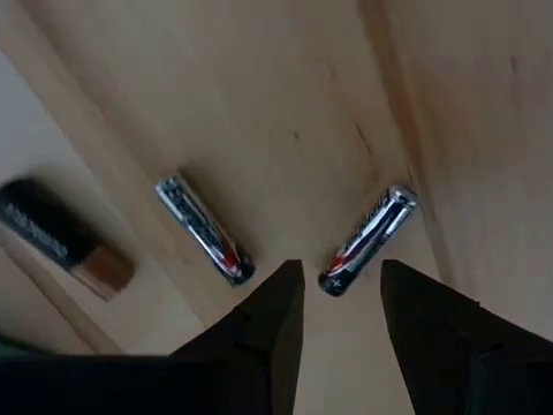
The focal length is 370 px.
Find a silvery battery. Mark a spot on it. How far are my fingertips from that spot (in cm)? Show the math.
Where the fingertips would meet: pixel (342, 276), depth ≈ 11.0 cm
Silvery battery: pixel (388, 214), depth ≈ 11.2 cm
Forward = object depth - fingertip depth = 11.2 - 11.0 = 0.2 cm
Right of the fingertips ≈ 1.4 cm
Down from the fingertips ≈ -1.8 cm
Straight-line distance = √(forward² + right² + down²) = √(0.2² + 1.4² + (-1.8)²) = 2.3 cm
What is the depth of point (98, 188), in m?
0.12
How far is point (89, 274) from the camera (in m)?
0.12
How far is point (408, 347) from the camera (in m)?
0.09
